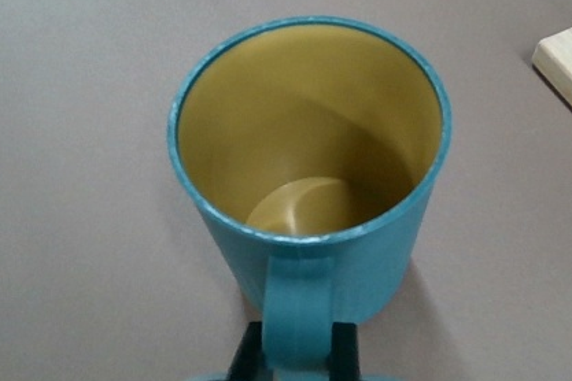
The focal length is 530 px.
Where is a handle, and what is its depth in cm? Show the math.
Pixel: (296, 309)
Edge pixels: (264, 327), (331, 330)
Size in the image = sqrt((331 - 264)^2 + (330 - 327)^2) = 67 px
True size: about 1.7 cm
Depth = focal length * true size / size in the image = 530 * 1.7 / 67 = 13.4 cm
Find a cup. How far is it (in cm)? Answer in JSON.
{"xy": [309, 126], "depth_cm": 21.3}
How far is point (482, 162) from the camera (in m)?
0.266
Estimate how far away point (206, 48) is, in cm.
31.0
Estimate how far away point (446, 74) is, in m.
0.296
